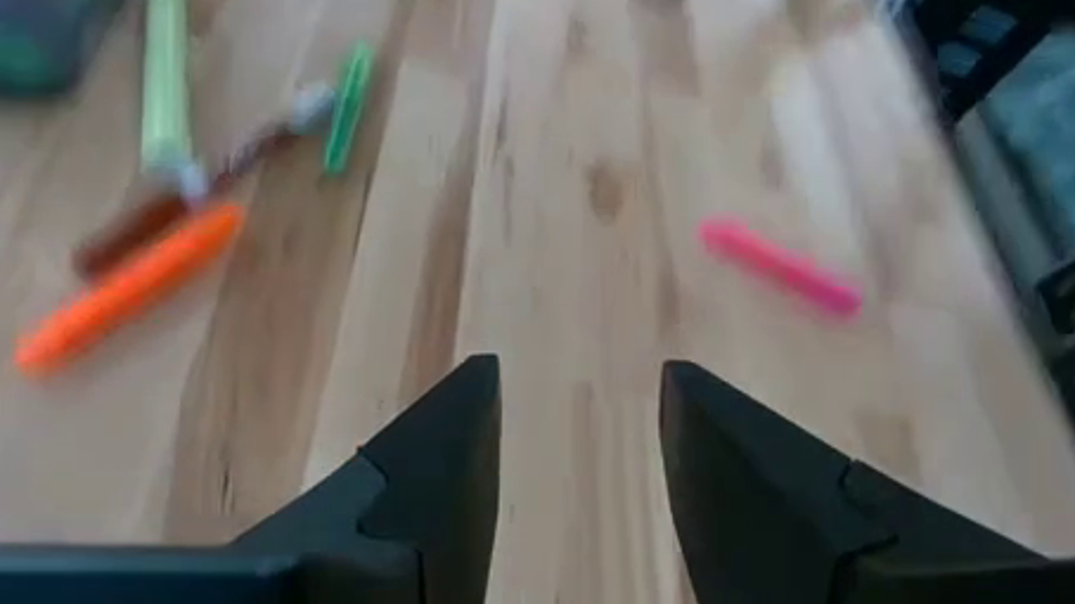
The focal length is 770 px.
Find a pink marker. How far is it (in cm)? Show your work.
Location: (728, 238)
Edge pixels: (701, 225), (857, 304)
Apparent size = √((857 - 701)² + (304 - 225)²) = 175 px
Physical size ≈ 8.7 cm
Distance from the camera = focal length × physical size / apparent size = 770 × 8.7 / 175 = 38.3 cm
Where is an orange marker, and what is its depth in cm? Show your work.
Location: (138, 283)
Edge pixels: (18, 366), (242, 212)
Apparent size = √((242 - 18)² + (366 - 212)²) = 272 px
Physical size ≈ 9.1 cm
Distance from the camera = focal length × physical size / apparent size = 770 × 9.1 / 272 = 25.8 cm
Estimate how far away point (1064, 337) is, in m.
0.394
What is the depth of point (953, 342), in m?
0.393
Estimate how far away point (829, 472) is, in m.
0.072
